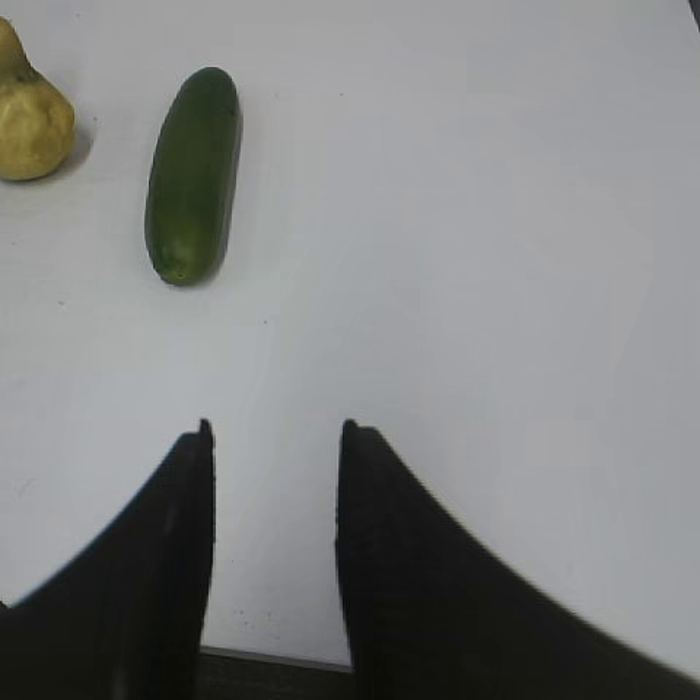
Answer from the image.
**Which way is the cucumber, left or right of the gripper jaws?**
The lateral correction needed for the cucumber is to the left.

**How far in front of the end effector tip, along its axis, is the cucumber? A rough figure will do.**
Moving straight along its axis, the tool tip reaches the level of the cucumber after 0.32 m.

